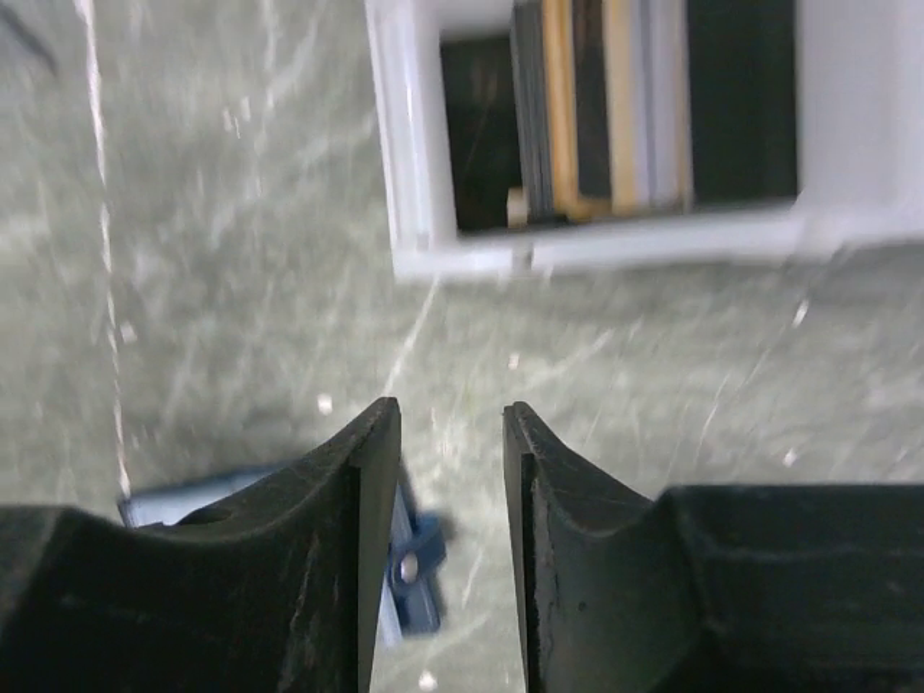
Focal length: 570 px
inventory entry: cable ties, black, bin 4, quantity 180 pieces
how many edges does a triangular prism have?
a triangular prism has nine edges.
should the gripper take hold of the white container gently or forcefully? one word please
gently
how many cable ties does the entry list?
the entry lists 180 pieces.
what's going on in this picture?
two dark gripper fingers are over a mottled grey-green surface, with a white open container holding some thin upright items at the top and a blue-edged object partly hidden behind the left finger.
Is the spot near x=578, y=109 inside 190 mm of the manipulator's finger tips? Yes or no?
Yes.
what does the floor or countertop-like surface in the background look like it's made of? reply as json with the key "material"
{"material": "stone, or something with a stone look"}
